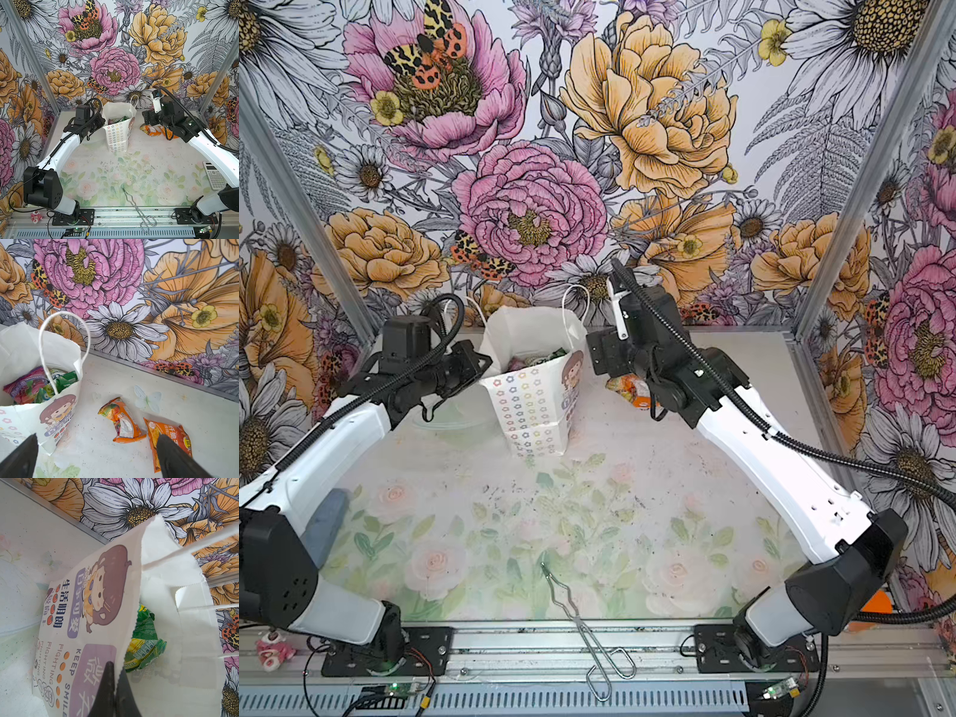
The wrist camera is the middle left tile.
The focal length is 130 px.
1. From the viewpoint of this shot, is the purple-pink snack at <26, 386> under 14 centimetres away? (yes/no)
No.
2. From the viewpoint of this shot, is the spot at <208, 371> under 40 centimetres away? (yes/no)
No.
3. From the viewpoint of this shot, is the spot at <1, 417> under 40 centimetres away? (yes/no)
Yes.
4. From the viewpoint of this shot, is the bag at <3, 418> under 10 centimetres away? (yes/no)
No.
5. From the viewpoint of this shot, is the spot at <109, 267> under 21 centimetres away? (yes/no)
No.
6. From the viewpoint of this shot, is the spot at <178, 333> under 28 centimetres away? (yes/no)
No.
